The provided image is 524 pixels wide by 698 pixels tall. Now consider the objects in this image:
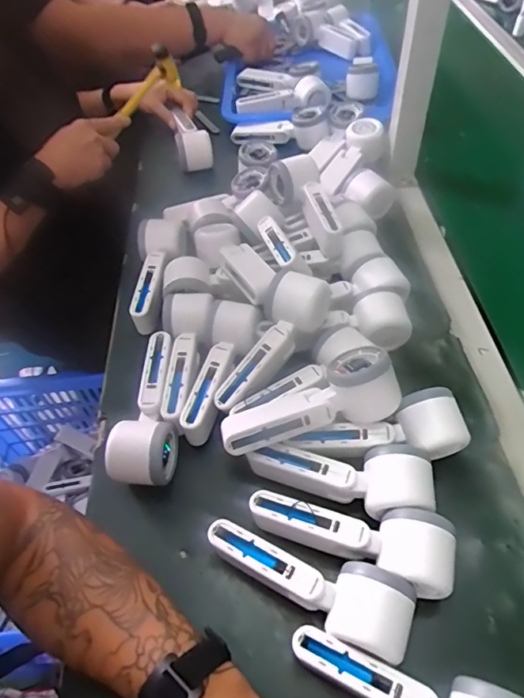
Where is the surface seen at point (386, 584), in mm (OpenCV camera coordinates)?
(92, 174, 359)

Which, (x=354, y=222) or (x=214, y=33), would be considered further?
(x=214, y=33)

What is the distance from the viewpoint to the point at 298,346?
0.52 metres

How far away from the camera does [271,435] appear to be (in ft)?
1.43

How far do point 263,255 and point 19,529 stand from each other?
394mm

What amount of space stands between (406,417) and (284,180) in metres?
0.36

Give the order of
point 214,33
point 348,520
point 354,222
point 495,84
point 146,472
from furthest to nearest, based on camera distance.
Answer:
point 495,84, point 214,33, point 354,222, point 146,472, point 348,520

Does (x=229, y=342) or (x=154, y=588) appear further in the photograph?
(x=229, y=342)

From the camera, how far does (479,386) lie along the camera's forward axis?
50.9 centimetres

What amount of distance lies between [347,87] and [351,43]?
173mm

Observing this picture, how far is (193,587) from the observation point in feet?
1.38

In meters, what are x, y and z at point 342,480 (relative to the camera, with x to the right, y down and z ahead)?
(0.070, 0.114, 0.421)

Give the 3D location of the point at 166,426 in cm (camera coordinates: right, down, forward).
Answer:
(-9.0, 7.3, 45.8)

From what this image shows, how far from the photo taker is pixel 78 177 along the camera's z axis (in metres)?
0.70

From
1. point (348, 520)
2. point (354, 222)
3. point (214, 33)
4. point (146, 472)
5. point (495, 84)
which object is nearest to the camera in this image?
point (348, 520)

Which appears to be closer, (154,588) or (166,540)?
(154,588)

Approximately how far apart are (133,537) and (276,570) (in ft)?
0.46

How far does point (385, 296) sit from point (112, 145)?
1.435ft

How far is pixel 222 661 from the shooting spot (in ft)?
1.11

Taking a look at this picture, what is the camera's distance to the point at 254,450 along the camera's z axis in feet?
1.43

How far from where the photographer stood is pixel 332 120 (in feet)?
2.54

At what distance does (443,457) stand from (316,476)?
5.12 inches

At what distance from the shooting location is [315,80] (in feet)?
2.72
